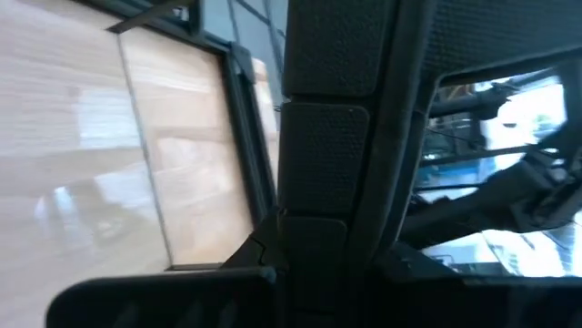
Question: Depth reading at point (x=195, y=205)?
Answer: 35.4 centimeters

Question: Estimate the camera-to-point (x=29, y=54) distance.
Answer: 19.0 centimeters

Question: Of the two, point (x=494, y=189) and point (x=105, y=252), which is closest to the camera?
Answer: Point (x=105, y=252)

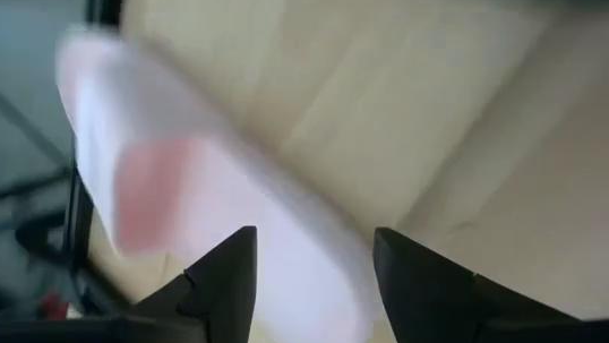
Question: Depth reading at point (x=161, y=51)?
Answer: 28.6 centimeters

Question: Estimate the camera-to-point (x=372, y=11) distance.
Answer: 19.8 centimeters

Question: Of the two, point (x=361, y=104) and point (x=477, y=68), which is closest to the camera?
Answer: Point (x=477, y=68)

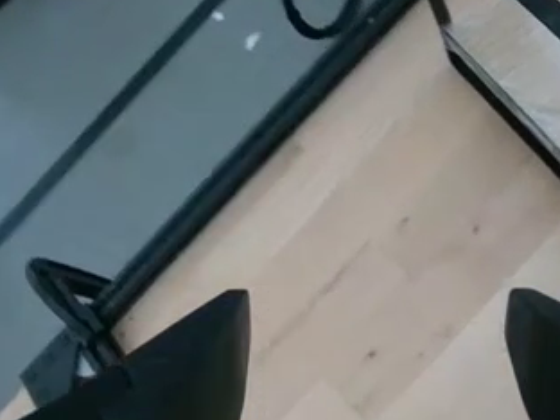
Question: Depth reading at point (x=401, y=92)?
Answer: 45.3 centimeters

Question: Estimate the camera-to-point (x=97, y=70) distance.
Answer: 192.1 centimeters

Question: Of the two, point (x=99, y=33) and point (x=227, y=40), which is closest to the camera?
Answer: Point (x=227, y=40)

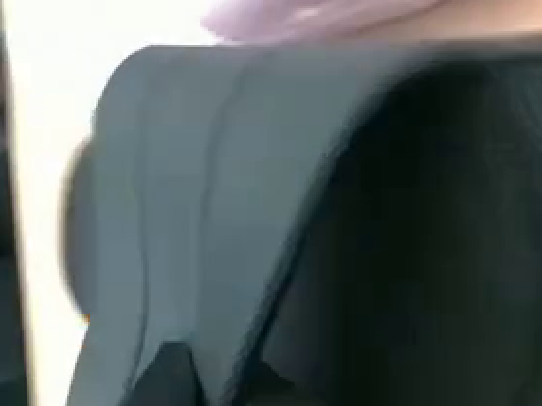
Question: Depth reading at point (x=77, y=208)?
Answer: 22.8 centimeters

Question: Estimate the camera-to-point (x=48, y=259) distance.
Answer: 30.3 centimeters

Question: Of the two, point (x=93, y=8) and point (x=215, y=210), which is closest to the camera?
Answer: Point (x=215, y=210)

